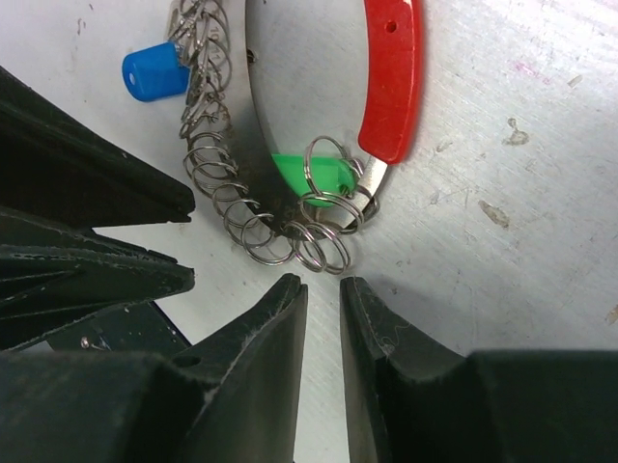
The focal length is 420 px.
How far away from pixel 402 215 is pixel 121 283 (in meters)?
0.10

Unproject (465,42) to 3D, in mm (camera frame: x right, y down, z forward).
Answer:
(46, -55, 119)

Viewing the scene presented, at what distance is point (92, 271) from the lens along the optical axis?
0.13 m

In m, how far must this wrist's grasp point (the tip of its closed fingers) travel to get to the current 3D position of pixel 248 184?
0.05

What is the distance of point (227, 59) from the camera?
0.17 meters

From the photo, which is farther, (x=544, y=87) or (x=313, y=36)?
(x=313, y=36)

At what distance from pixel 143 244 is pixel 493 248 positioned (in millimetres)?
188

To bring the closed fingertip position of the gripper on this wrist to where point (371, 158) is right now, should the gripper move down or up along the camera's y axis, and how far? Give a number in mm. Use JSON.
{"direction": "up", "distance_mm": 43}

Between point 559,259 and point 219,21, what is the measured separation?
0.15 meters

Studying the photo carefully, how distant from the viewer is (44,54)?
0.849 feet

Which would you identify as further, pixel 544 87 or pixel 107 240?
pixel 107 240

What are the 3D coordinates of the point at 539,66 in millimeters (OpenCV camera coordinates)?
(62, -45, 109)

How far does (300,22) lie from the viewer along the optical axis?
0.492 feet

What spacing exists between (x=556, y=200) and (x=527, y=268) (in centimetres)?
2.2

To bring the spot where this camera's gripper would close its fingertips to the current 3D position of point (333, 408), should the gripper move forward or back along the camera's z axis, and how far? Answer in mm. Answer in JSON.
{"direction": "forward", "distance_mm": 32}

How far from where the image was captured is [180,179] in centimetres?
20.8

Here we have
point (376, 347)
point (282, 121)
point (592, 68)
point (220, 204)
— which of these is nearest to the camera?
point (376, 347)

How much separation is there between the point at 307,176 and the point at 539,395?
0.13 m

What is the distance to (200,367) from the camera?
6.9cm

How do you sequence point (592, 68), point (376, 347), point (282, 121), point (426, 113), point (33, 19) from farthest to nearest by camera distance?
point (33, 19)
point (282, 121)
point (426, 113)
point (592, 68)
point (376, 347)

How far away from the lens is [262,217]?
0.17m

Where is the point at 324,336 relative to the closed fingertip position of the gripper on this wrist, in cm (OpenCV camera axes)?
(0.2, 2.6, 2.6)

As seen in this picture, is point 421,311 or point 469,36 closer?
point 469,36

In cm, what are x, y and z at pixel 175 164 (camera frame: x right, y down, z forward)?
(-6.5, -3.3, 20.8)

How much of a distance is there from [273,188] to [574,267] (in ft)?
0.35

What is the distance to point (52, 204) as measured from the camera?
0.16 m

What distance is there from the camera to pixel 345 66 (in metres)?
0.14
